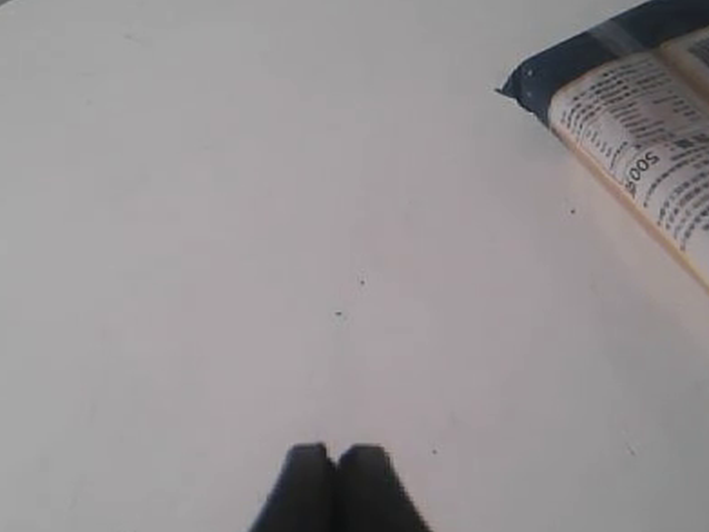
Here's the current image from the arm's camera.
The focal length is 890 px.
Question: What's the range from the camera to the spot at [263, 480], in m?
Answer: 0.290 m

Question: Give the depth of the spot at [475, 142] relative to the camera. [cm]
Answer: 36.3 cm

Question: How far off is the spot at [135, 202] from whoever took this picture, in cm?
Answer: 43.4 cm

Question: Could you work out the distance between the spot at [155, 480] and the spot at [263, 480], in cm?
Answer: 4.4 cm

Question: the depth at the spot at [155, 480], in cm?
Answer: 30.8 cm

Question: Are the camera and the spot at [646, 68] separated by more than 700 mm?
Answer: no

